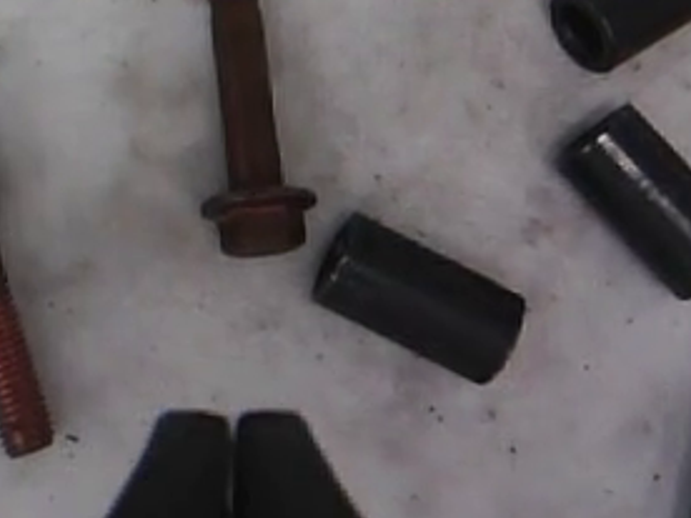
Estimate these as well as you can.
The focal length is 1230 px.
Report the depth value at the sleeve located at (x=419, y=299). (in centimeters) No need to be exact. It's 22 centimeters away.
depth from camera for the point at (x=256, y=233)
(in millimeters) Somewhere near 213 millimeters.
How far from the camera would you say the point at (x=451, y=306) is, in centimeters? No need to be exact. Somewhere near 22 centimeters.
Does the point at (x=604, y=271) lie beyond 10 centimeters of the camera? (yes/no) Yes
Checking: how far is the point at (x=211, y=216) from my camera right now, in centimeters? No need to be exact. 22 centimeters, roughly.
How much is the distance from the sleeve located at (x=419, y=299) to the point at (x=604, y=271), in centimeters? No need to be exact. About 4 centimeters, straight-line.
